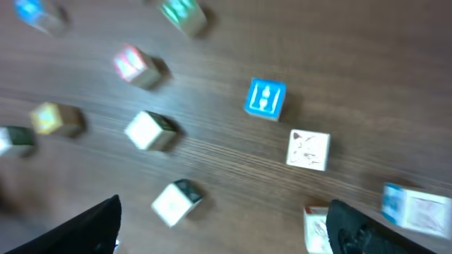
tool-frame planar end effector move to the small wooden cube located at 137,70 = 3.6 in to the left, 1.0 in up
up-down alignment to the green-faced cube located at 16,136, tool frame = 2.4 in down
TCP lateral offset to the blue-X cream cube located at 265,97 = 1.4 in to the right
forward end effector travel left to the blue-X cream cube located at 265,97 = 4.7 in
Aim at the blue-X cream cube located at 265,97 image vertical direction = up
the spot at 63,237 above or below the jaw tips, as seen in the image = below
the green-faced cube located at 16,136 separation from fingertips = 13.0 in
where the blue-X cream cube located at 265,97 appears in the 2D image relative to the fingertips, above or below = above
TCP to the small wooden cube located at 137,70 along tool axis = 6.6 in
